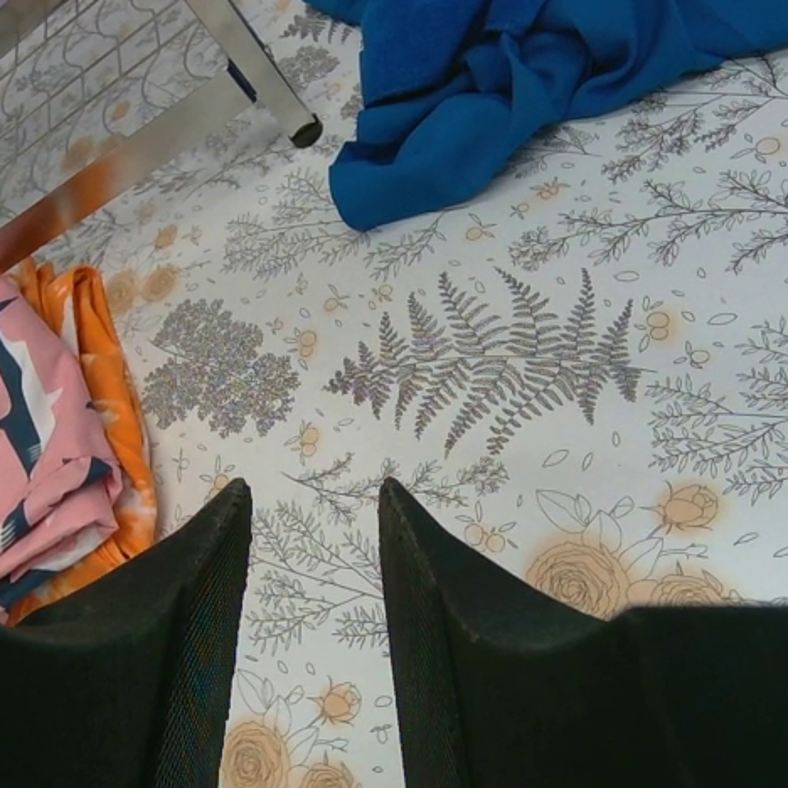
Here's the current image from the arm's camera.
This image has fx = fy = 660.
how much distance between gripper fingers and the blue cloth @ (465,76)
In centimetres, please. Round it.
The gap from the gripper tips to the blue cloth @ (465,76) is around 30 centimetres.
